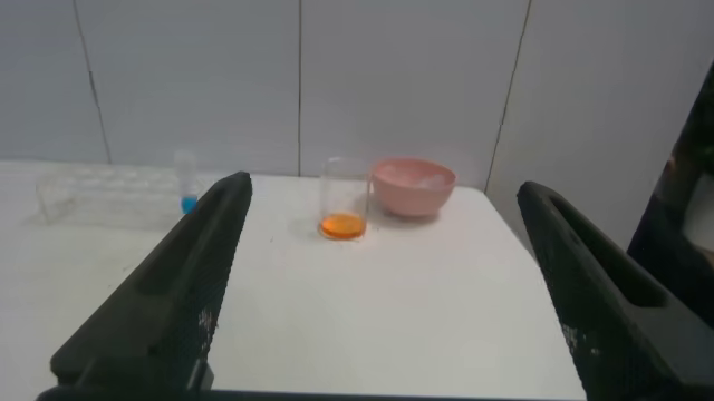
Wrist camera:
The image puts the point at <87, 251> at a depth of 49 centimetres.
Relative to the camera, the point at <160, 99> sits at a depth of 71 centimetres.
The point at <645, 74> lies at a distance from the point at <87, 251> of about 98 centimetres.
The z-distance from the camera to the point at <560, 41> is 65 centimetres.
The actual distance between the point at <160, 99> and the point at <345, 382> is close to 65 centimetres.
In this image, the depth of the point at <345, 382> is roughly 33 centimetres.
The estimated distance from the point at <605, 292> to the point at <31, 360> is 45 centimetres.
The distance from the camera to the point at <605, 292> is 8 centimetres.
